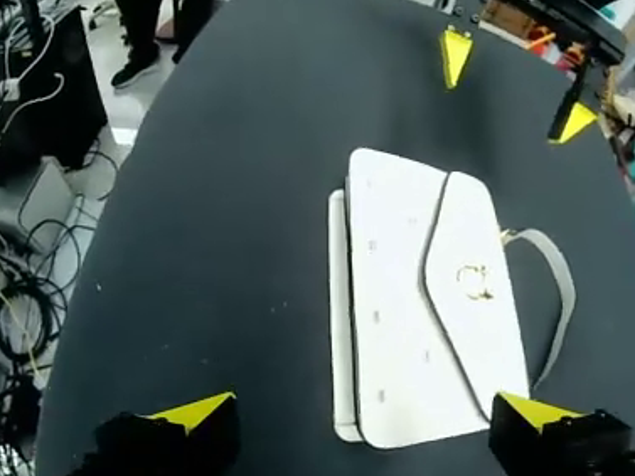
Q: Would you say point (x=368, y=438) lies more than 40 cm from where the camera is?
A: nope
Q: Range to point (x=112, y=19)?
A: Roughly 162.6 cm.
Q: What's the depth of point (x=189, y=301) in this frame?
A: Close to 24.1 cm.
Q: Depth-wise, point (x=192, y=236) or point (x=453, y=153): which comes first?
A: Going with point (x=192, y=236).
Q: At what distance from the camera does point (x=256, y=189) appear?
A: About 29.5 cm from the camera.
